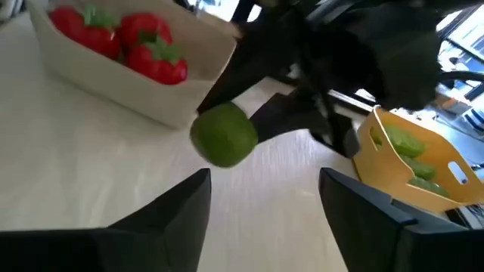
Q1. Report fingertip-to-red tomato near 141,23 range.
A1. The fingertips are 27.3 cm from the red tomato near 141,23.

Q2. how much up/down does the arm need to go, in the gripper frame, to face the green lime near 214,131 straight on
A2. Moving 0.7 cm up aligns it.

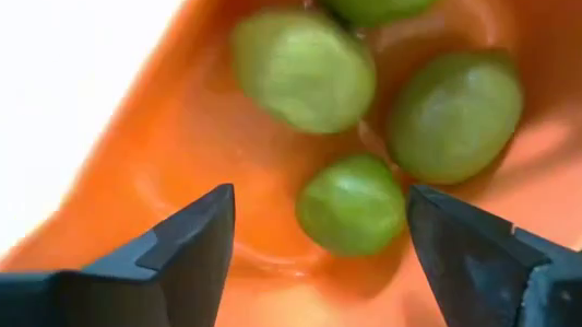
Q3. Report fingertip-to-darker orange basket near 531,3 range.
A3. The fingertips are 11.6 cm from the darker orange basket near 531,3.

